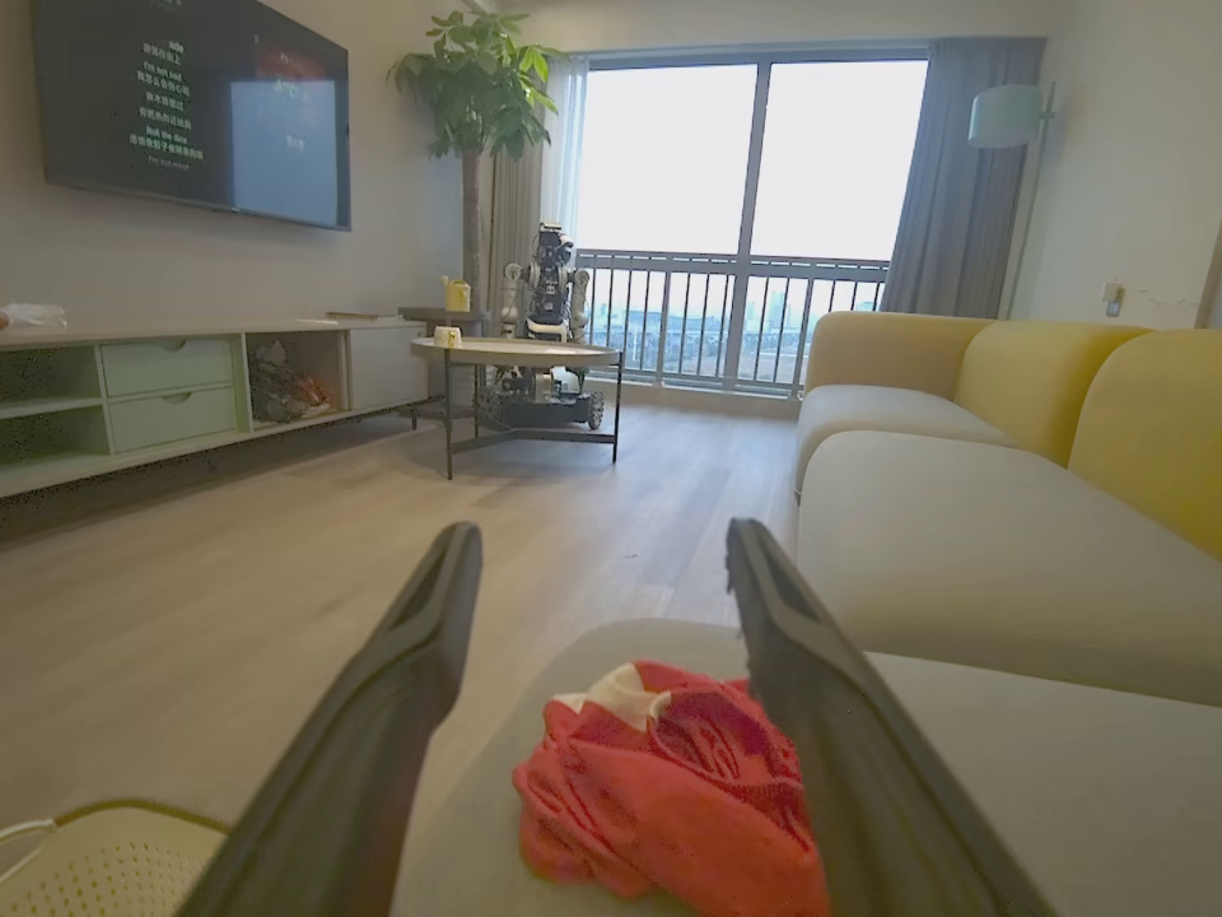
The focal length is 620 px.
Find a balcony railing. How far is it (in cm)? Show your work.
Location: (708, 316)
Edges: (726, 389), (732, 255)
Span in pixels = √((732 - 726)² + (389 - 255)²) = 134 px
Real span ≈ 85.1 cm
Depth = focal length × real span / span in pixels = 620 × 85.1 / 134 = 393.7 cm
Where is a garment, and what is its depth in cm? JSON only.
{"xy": [657, 781], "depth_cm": 30.8}
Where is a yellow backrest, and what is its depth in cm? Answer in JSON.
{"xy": [1031, 364], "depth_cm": 181.9}
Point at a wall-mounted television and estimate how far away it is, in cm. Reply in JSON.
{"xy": [194, 87], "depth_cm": 195.3}
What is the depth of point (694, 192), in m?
3.96
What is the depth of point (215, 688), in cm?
105.3
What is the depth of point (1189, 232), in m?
1.64
